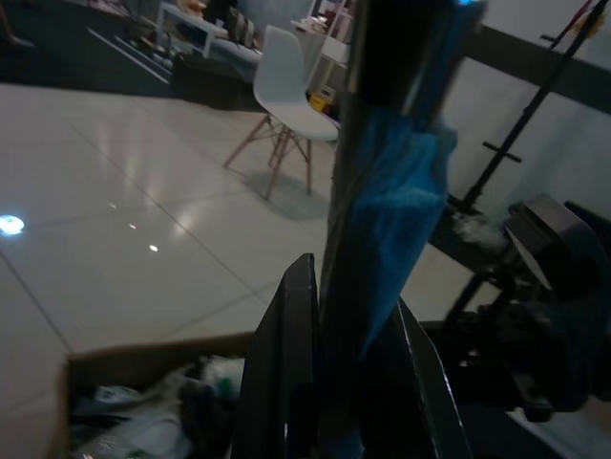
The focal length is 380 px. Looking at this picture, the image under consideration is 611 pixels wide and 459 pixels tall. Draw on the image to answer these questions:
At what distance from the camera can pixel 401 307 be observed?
0.077 metres

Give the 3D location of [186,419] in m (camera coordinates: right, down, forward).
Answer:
(-0.196, 0.318, 0.641)

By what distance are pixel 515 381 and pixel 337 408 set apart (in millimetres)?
168

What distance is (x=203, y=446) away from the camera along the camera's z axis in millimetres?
633

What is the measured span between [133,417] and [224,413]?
0.164 meters

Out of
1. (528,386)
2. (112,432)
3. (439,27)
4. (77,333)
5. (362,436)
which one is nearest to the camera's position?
(439,27)

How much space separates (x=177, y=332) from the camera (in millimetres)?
945

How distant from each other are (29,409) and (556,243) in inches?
35.00

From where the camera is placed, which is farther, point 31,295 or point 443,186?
point 31,295

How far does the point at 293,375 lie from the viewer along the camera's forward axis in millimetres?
65

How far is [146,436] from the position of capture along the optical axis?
0.629m

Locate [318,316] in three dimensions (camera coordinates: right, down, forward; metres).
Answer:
(0.003, 0.016, 0.072)

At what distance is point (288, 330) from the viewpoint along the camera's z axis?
72mm

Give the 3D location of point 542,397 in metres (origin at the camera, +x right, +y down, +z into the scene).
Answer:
(0.123, 0.084, 0.191)

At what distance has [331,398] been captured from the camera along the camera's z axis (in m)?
0.071

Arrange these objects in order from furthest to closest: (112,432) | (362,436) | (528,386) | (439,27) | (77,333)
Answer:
(77,333) → (112,432) → (528,386) → (362,436) → (439,27)

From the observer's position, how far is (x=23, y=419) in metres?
0.693

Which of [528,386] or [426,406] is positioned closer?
[426,406]

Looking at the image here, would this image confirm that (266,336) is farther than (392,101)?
Yes

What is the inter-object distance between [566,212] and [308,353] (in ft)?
0.577

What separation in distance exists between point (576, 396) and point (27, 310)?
1.019m

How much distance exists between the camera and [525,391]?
19.2cm
